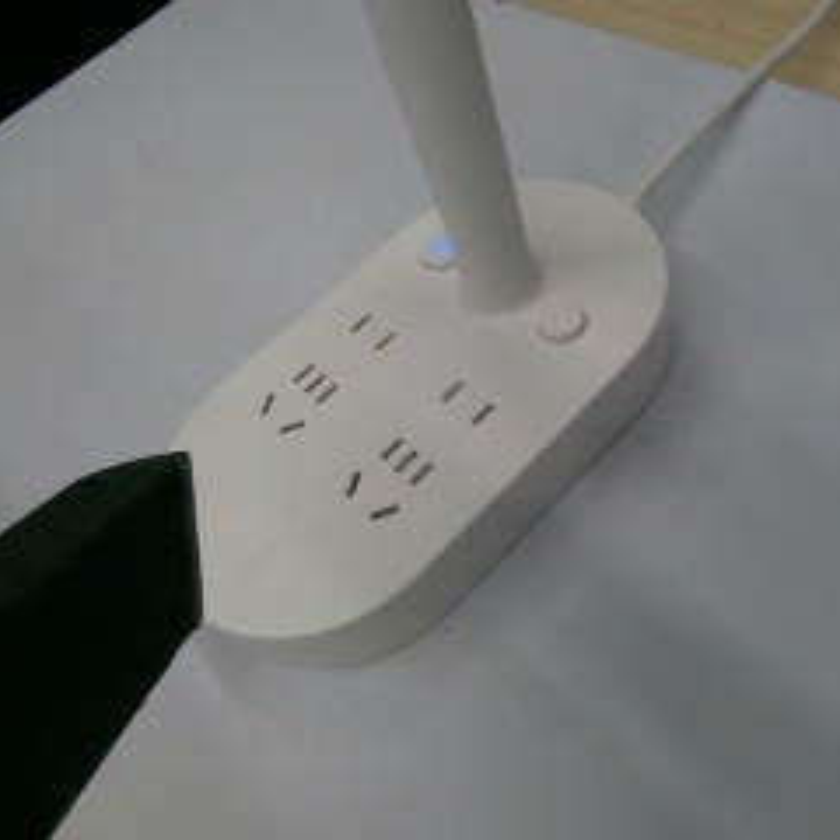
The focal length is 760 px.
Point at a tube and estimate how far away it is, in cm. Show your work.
Position in the image: (453, 141)
Edges: (421, 160), (497, 133)
Size in pixels = √((497 - 421)² + (160 - 133)²) = 81 px
Actual size ≈ 2.0 cm
Depth = focal length × actual size / size in pixels = 760 × 2.0 / 81 = 18.8 cm
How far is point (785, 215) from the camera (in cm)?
26.7
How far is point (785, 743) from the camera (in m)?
0.179
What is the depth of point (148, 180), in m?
0.370
